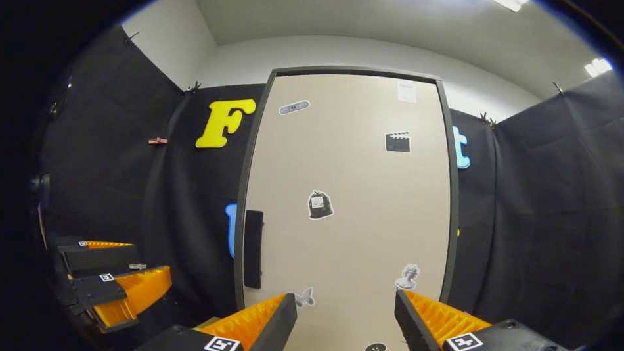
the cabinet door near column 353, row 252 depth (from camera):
29.1 centimetres
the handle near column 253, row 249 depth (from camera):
32.3 centimetres
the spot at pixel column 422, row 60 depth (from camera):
108.5 centimetres
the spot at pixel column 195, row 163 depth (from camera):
88.4 centimetres
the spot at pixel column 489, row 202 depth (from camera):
75.3 centimetres
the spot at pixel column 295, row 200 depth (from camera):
33.6 centimetres
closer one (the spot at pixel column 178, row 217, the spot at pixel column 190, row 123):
the spot at pixel column 178, row 217
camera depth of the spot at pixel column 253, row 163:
37.3 centimetres
